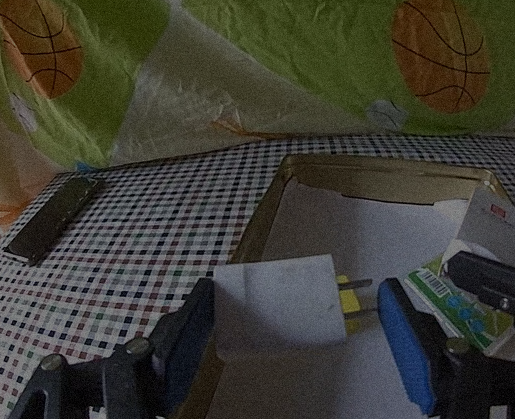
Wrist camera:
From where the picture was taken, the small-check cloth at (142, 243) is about 279 millimeters away.
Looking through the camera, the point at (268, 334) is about 103 millimeters away.
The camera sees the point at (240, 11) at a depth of 292 millimeters.
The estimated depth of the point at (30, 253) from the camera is 275 millimeters.
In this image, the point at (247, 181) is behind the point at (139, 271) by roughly 97 millimeters.
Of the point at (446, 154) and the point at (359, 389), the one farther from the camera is the point at (446, 154).
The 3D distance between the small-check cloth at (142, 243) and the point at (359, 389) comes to 220 millimeters.
